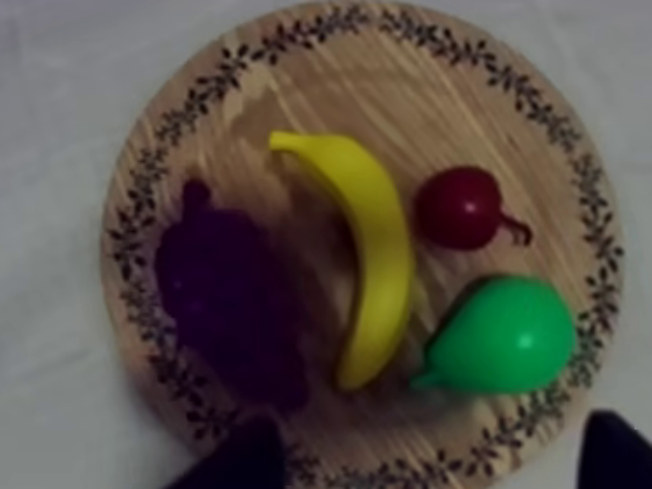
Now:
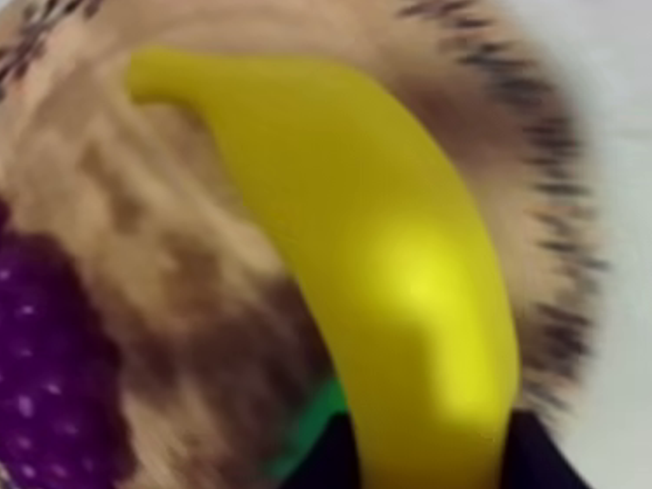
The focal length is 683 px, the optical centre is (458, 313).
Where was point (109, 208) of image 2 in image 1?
[290, 199]
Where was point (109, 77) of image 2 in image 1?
[286, 108]
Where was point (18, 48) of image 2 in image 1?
[217, 78]
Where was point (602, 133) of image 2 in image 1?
[615, 167]
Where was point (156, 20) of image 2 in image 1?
[324, 71]
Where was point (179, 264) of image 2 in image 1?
[340, 239]
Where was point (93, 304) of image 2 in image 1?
[275, 264]
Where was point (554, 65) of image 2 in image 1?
[584, 122]
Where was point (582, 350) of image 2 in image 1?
[610, 306]
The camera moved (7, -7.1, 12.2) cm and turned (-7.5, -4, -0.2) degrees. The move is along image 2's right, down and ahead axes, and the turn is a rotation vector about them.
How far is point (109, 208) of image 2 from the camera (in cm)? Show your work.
Same point in image 1: (290, 199)
Lens distortion: too large to triangulate
Depth ≈ 24.2 cm
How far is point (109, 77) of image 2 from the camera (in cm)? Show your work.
Same point in image 1: (286, 108)
Lens distortion: too large to triangulate
Depth ≈ 23.6 cm
